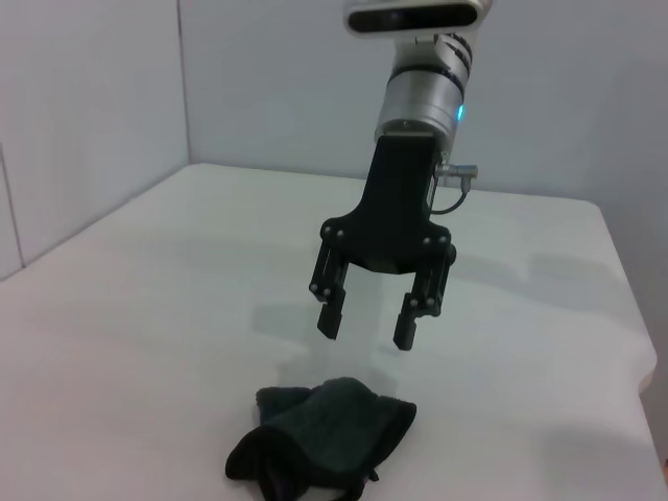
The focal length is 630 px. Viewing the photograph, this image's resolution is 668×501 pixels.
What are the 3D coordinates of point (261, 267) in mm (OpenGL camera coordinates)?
(-68, -15, -657)

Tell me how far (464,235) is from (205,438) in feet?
1.410

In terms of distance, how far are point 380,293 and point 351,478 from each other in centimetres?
25.6

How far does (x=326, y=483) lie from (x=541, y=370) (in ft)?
0.723

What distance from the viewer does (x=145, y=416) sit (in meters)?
0.444

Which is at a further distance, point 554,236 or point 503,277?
point 554,236

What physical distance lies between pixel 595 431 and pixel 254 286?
0.325 metres

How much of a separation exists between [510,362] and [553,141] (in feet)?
1.413

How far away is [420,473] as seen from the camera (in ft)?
1.325

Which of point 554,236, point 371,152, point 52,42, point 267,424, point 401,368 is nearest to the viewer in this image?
point 267,424

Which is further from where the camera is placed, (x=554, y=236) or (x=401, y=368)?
(x=554, y=236)

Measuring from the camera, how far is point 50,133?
2.124 ft

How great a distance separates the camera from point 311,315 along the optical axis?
573 millimetres

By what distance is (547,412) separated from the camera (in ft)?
1.517

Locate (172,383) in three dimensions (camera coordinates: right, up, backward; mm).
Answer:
(-116, -98, -480)

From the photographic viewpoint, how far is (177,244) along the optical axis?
2.306ft

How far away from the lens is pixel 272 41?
2.821 feet

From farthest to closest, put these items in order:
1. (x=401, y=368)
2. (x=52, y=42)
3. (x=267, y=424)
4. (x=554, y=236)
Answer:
1. (x=554, y=236)
2. (x=52, y=42)
3. (x=401, y=368)
4. (x=267, y=424)

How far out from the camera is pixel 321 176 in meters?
0.930

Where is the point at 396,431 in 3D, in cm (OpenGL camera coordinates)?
(4.6, -11.8, -42.3)

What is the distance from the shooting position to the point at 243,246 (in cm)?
70.3

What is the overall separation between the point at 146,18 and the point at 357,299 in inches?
17.95

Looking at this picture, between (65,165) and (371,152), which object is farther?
(371,152)
